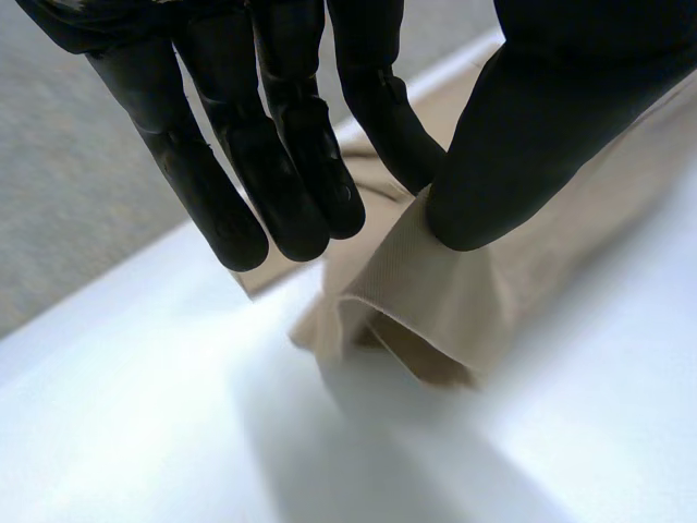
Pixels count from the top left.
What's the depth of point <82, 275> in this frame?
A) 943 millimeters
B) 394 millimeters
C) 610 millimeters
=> C) 610 millimeters
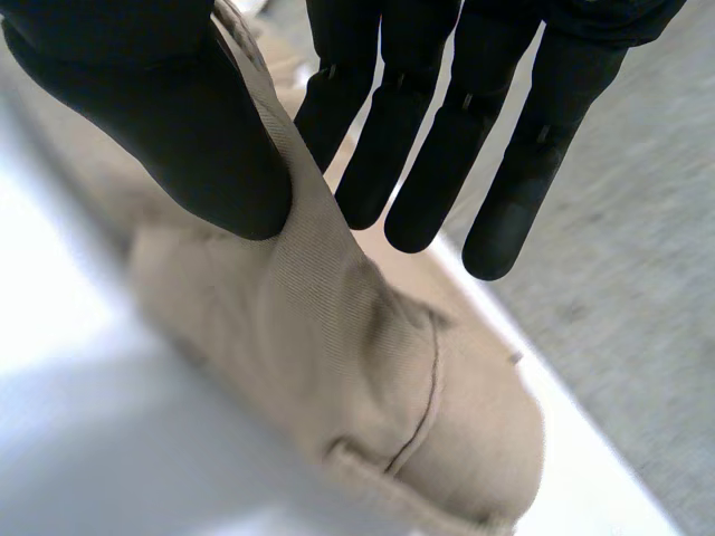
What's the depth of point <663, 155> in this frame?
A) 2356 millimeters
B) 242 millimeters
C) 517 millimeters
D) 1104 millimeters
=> C) 517 millimeters
